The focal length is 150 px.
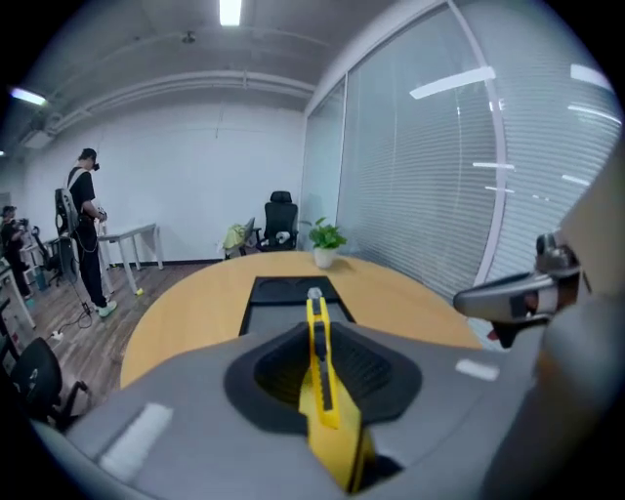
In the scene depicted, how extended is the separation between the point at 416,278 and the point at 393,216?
1.195 feet

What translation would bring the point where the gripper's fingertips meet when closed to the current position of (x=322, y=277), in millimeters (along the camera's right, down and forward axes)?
(14, 26, 296)

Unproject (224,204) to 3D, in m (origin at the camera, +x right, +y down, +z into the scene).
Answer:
(-1.433, -0.711, 2.065)

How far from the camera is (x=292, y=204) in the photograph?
88.37 inches

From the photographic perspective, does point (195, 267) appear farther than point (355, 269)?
Yes

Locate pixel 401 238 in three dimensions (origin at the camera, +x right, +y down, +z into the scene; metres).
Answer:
(0.469, -0.058, 0.727)

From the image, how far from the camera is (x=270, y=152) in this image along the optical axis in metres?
2.068

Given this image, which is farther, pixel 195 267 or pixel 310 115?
pixel 195 267

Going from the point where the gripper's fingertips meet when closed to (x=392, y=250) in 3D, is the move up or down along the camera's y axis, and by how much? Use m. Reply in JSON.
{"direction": "up", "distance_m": 0.047}

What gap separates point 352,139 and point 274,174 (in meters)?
1.552

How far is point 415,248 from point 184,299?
0.956 m

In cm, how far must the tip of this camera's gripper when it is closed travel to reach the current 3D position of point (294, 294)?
22.5

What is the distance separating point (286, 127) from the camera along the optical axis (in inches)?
78.89

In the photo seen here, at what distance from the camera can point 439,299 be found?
0.457m

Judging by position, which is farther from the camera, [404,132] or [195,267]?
[195,267]

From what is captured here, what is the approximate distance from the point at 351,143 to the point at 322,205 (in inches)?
26.89

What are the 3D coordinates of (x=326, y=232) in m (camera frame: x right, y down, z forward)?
(0.054, -0.075, 0.665)

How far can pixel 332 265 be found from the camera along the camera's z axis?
2.363 feet

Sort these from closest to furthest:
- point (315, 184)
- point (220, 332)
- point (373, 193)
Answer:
point (220, 332) < point (373, 193) < point (315, 184)

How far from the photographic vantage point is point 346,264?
753 millimetres

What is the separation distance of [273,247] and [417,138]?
181.0cm

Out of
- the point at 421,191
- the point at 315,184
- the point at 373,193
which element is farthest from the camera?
the point at 315,184

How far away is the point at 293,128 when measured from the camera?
6.712ft

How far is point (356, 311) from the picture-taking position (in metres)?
0.398

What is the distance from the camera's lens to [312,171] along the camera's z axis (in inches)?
70.84

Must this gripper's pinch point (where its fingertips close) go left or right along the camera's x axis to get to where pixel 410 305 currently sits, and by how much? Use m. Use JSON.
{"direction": "right", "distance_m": 0.314}

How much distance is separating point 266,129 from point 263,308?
106.26 inches
